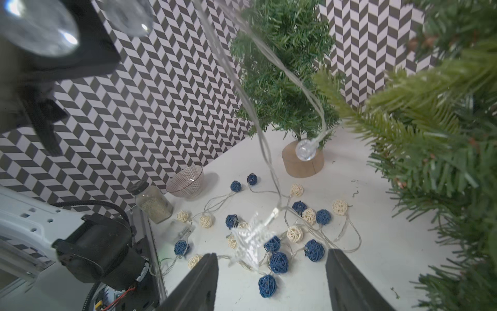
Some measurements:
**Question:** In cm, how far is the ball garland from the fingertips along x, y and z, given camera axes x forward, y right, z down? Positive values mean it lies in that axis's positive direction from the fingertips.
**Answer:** [19.3, 4.1, 11.2]

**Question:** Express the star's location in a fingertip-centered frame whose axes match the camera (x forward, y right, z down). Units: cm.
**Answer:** [25.8, -0.2, 9.9]

